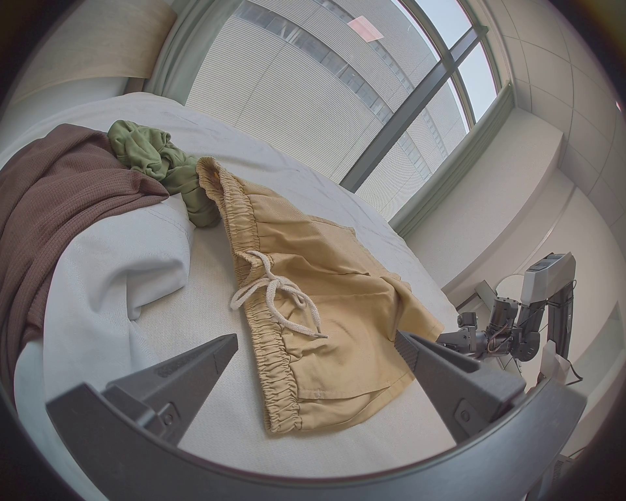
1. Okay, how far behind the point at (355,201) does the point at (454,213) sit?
467 millimeters
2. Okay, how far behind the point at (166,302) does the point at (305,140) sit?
953 millimeters
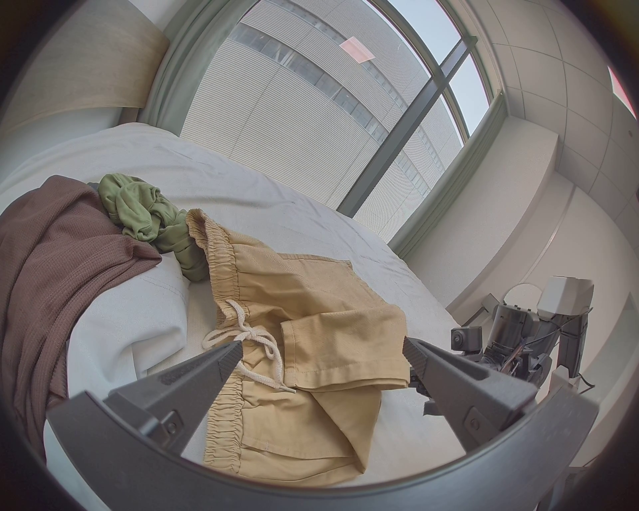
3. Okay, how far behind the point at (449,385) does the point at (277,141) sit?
935 millimeters
